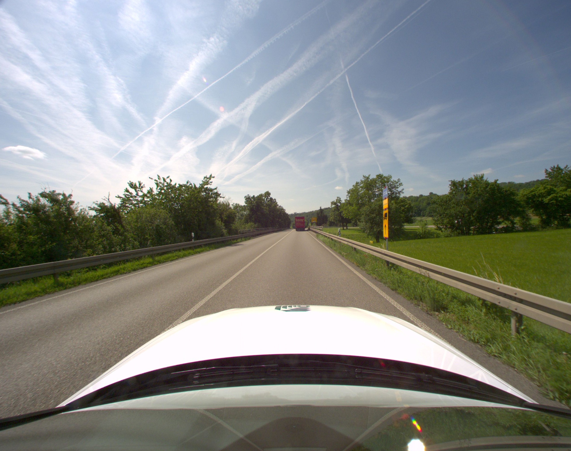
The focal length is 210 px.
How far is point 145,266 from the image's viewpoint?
8834 mm

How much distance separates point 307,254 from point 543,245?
2218 cm

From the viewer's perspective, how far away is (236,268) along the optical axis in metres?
7.76

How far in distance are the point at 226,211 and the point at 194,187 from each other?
10025mm

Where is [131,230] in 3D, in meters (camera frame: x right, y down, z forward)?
(-10.13, 0.39, 13.71)

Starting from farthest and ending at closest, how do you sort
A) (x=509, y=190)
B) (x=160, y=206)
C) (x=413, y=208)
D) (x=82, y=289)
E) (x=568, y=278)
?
(x=413, y=208) > (x=509, y=190) > (x=160, y=206) > (x=568, y=278) > (x=82, y=289)

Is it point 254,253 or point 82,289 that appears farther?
point 254,253

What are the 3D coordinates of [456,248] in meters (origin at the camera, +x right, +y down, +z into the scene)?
(15.96, 2.25, 20.46)

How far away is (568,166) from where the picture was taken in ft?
117

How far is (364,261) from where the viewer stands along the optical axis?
7.78 metres

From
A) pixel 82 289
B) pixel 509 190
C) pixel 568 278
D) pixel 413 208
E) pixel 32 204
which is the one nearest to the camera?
pixel 82 289

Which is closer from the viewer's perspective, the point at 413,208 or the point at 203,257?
the point at 203,257

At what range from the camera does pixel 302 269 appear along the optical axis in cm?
736

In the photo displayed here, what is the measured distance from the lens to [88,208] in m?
12.4

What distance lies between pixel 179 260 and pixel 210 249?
5.07m

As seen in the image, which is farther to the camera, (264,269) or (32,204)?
(32,204)

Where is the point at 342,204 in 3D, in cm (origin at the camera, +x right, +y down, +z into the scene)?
(1658, -615, 6716)

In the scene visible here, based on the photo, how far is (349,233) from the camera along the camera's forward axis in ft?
192

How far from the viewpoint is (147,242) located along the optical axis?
1350cm

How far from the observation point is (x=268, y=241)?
2224cm

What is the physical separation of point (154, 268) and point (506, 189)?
150 feet

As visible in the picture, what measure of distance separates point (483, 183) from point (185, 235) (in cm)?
4380

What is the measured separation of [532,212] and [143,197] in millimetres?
59216
